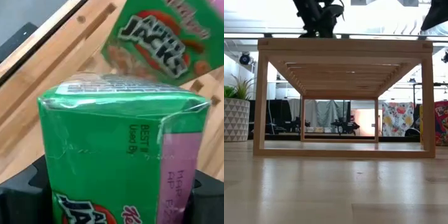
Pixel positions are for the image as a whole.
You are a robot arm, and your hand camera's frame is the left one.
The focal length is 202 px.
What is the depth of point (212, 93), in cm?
23.4
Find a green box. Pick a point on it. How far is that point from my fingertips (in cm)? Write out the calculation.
Where the fingertips would meet: at (105, 148), depth ≈ 11.0 cm
Green box: at (126, 149), depth ≈ 5.4 cm
Ahead = object depth - fingertip depth = 5.4 - 11.0 = -5.6 cm
Right of the fingertips ≈ 0.0 cm
Down from the fingertips ≈ -0.9 cm
Straight-line distance = sqrt(ahead^2 + right^2 + down^2) = sqrt((-5.6)^2 + 0.0^2 + (-0.9)^2) = 5.7 cm
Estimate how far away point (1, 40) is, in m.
1.229
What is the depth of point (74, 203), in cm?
6.0
